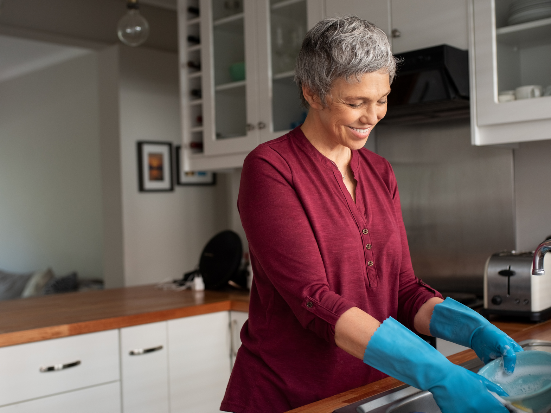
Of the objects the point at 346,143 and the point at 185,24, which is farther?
the point at 185,24

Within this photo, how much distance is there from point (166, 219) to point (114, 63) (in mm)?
1134

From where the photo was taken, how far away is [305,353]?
1.20 meters

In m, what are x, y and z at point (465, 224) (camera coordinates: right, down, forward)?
(0.74, 0.07, 2.40)

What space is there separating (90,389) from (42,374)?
0.20 meters

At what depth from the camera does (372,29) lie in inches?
45.0

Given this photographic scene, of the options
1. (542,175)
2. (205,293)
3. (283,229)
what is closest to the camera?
(283,229)

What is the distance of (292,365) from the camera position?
1.21 meters

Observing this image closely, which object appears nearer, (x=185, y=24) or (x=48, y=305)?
(x=48, y=305)

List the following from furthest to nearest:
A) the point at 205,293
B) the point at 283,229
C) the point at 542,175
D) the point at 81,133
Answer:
1. the point at 81,133
2. the point at 205,293
3. the point at 542,175
4. the point at 283,229

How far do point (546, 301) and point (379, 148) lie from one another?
41.0 inches

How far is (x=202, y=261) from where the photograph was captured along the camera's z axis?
2897mm

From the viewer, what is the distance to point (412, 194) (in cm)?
256

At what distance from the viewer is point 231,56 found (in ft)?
9.70

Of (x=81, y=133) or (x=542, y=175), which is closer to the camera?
(x=542, y=175)

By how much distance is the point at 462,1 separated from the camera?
2.07m

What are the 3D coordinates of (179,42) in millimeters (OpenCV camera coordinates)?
(-489, -840, 3146)

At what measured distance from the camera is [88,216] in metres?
5.60

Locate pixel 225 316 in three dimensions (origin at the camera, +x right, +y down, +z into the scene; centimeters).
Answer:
(-21, 46, 254)

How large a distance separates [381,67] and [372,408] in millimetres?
607

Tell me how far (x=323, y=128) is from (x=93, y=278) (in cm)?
474

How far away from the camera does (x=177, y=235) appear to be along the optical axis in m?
4.45

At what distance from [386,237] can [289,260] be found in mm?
282
